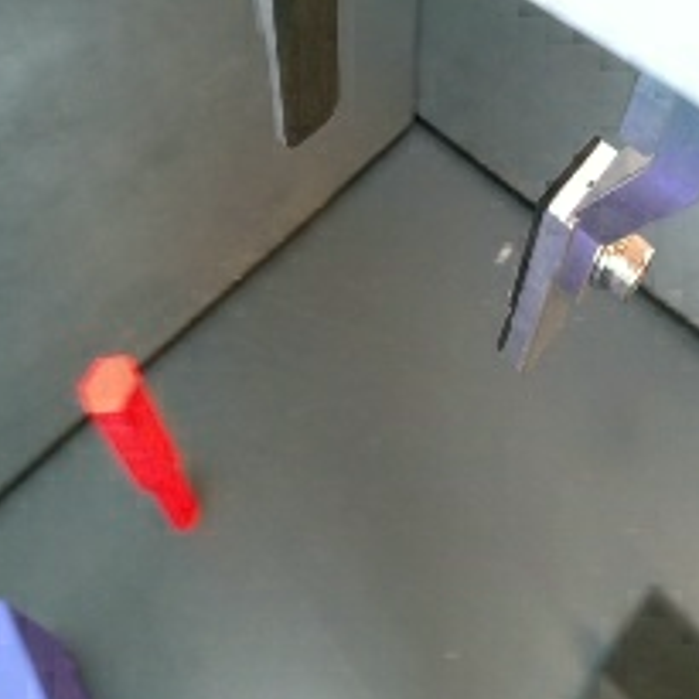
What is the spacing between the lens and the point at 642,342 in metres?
0.33

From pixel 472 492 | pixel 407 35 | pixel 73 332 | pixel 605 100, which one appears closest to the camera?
pixel 472 492

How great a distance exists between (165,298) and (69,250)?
57 millimetres

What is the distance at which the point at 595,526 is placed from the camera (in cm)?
28.2

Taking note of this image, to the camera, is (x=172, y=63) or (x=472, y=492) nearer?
(x=472, y=492)

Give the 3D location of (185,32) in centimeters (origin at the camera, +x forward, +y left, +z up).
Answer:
(33.8, 10.4, 15.2)

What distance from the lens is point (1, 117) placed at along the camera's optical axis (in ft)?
0.97

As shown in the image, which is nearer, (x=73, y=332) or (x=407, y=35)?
(x=73, y=332)

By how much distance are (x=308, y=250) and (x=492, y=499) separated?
181 millimetres

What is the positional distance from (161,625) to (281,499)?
0.07 meters

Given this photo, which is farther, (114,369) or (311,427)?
(311,427)

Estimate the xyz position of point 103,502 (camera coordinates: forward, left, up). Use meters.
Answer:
(0.305, 0.137, -0.064)

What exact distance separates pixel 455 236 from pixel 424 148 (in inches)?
3.03

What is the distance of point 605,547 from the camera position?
0.28 m

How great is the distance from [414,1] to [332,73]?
32.7cm

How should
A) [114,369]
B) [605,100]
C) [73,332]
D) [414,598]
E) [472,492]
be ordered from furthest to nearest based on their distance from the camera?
[605,100] → [73,332] → [472,492] → [414,598] → [114,369]

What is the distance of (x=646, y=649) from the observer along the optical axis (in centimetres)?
23.4

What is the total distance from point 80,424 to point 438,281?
236mm

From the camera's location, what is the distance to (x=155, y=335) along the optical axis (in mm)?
338

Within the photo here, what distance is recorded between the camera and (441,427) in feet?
1.03

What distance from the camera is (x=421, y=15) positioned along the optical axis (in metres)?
0.43

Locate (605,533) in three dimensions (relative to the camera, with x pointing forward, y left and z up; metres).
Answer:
(0.280, -0.136, -0.073)

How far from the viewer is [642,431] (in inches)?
12.00
